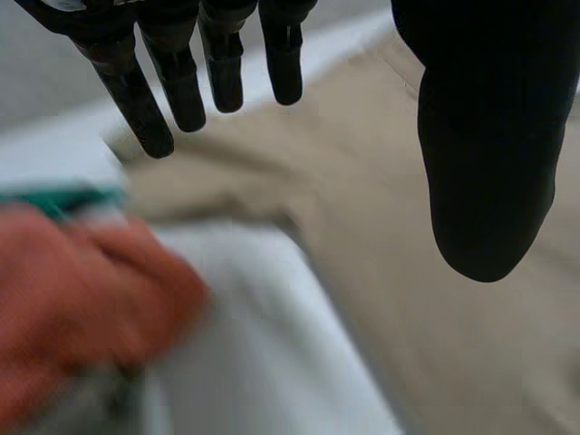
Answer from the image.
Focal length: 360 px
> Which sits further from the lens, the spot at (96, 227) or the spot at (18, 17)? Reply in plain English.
Looks like the spot at (18, 17).
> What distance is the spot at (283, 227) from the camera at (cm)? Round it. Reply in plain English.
I'd say 33 centimeters.
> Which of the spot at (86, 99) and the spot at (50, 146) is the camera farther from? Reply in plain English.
The spot at (86, 99) is more distant.
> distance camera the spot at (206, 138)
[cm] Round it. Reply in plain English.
I'd estimate 44 centimeters.
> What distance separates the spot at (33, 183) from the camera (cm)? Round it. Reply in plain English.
It's 45 centimeters away.
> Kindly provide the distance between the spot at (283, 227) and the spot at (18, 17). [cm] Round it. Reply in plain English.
Best guess: 60 centimeters.
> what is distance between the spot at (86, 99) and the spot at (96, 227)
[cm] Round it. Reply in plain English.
About 56 centimeters, straight-line.
